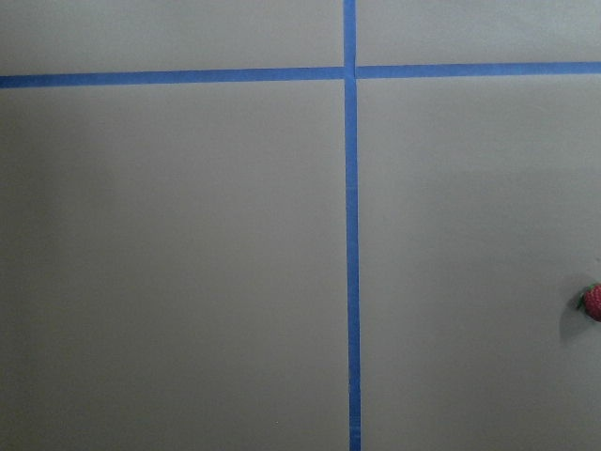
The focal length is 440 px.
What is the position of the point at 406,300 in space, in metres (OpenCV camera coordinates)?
(0.088, 0.060, 0.366)

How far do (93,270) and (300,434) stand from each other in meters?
0.224

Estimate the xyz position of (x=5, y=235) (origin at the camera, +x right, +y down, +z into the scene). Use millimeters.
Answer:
(-244, 6, 359)

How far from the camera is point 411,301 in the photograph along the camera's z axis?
366mm

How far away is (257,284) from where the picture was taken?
0.364 metres

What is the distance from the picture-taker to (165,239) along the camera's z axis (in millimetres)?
360

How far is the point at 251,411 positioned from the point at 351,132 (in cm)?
24.9

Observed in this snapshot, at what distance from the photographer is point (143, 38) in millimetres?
347

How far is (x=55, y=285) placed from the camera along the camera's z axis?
36.3 centimetres

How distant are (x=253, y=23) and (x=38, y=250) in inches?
10.03

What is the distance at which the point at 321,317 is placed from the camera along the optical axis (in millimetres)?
367

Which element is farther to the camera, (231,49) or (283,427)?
(283,427)

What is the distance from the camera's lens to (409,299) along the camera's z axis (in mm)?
366

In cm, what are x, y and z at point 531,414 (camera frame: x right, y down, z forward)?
(19.9, 16.1, 37.4)

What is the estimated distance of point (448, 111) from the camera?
353 millimetres

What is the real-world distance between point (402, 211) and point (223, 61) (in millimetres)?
189

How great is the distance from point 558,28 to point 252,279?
12.58 inches

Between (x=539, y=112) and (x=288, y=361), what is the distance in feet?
0.952

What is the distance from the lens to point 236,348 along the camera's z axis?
1.208 ft
